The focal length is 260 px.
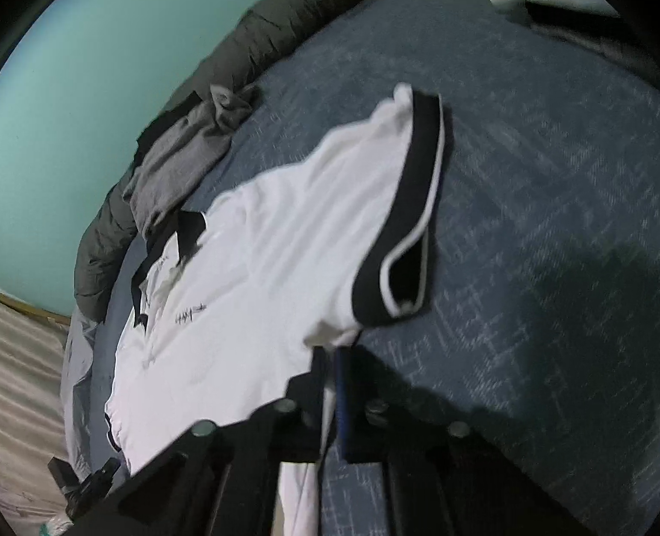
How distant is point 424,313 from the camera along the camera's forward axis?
10.3cm

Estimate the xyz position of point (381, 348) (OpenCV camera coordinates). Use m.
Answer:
(0.023, 0.035, 0.110)

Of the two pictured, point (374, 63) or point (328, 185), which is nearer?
point (328, 185)

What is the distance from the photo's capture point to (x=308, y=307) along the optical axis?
132 millimetres

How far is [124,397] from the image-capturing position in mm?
311

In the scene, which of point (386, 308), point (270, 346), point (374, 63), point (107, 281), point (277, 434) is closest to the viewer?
point (277, 434)

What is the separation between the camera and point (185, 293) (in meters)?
0.24

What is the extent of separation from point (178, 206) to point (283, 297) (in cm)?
41.8

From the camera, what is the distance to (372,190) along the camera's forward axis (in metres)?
0.14

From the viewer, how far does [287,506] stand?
91 mm

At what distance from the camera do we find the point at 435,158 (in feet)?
0.39

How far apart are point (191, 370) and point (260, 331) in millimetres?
101

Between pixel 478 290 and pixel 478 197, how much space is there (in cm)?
4.5

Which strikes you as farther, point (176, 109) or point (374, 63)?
point (176, 109)

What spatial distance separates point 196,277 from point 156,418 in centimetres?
17.4

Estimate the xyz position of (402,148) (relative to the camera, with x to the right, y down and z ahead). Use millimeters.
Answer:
(40, -66, 130)

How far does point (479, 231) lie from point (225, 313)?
0.572 ft

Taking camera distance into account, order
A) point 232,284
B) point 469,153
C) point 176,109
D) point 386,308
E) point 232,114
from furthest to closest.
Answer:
1. point 176,109
2. point 232,114
3. point 232,284
4. point 469,153
5. point 386,308

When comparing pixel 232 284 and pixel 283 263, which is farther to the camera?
pixel 232 284

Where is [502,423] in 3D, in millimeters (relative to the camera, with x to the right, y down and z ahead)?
(61, 53, 65)

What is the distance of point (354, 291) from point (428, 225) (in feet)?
0.16

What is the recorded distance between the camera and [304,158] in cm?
21.2

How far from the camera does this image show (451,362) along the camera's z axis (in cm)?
8.7
